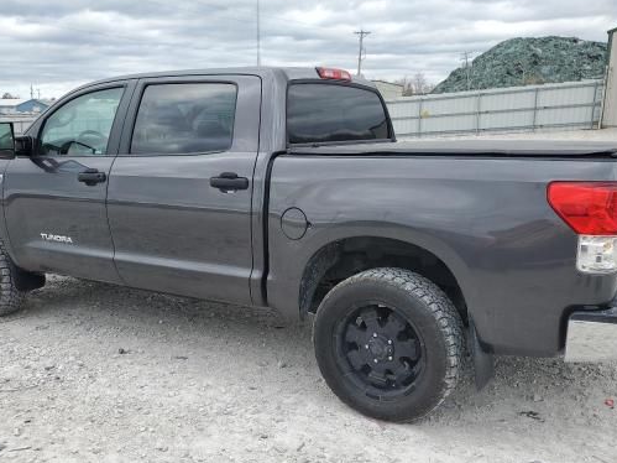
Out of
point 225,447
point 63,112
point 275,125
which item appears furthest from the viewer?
point 63,112

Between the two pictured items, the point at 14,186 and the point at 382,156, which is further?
the point at 14,186

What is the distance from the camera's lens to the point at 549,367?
3812 mm

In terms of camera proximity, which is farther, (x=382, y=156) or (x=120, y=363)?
(x=120, y=363)

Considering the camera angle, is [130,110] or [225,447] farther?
[130,110]

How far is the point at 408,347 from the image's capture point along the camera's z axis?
3.06 metres

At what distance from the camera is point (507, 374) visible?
3.73 m

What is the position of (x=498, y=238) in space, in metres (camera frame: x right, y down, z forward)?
(0.83, 0.03, 2.72)

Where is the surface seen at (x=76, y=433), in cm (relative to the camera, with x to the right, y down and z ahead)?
(-117, 101, 304)

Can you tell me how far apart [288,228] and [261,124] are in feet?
2.16

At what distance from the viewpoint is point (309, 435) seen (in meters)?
3.06

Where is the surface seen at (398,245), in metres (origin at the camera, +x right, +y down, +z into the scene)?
(0.46, 0.07, 3.14)

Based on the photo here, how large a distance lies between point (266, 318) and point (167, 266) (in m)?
1.20

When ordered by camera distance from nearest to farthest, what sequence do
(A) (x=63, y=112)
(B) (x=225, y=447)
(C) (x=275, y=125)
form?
(B) (x=225, y=447)
(C) (x=275, y=125)
(A) (x=63, y=112)

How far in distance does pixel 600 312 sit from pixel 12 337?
3.80 metres

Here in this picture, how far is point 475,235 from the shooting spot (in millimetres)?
2766

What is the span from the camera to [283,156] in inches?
134

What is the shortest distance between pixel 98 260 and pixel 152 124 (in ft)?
3.20

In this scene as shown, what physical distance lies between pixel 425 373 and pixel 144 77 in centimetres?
263

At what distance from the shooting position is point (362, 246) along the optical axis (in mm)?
3269

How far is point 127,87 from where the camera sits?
162 inches

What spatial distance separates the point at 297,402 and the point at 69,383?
1379 millimetres

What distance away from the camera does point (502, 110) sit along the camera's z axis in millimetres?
28952
